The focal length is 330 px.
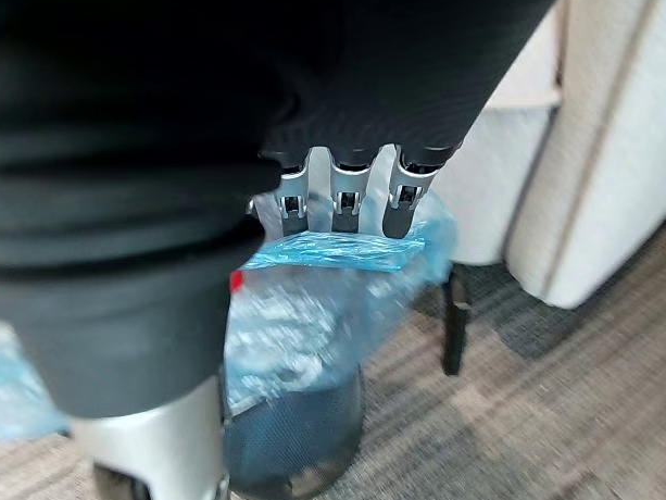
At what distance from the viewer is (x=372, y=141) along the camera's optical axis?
79mm

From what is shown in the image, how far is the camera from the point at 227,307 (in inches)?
2.56

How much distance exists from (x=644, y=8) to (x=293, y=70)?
0.183 m

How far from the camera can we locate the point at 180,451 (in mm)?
63

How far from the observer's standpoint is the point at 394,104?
0.067m

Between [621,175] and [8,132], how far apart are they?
0.253 metres

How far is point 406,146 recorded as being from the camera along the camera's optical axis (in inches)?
3.26

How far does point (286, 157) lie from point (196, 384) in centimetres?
6.4

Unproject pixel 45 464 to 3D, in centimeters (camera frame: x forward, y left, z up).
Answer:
(37.0, 34.3, -25.5)

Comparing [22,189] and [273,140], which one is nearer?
[22,189]

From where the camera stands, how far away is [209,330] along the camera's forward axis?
0.202 feet

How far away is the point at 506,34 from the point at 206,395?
0.084 metres

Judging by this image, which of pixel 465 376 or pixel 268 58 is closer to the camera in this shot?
pixel 268 58

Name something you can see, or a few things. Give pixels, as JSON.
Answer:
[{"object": "small bin", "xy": [299, 442]}]

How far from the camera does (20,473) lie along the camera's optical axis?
0.366m

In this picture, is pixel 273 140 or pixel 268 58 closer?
pixel 268 58

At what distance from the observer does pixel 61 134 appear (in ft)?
0.129

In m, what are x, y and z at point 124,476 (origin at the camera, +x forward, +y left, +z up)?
(0.059, 0.039, -0.043)
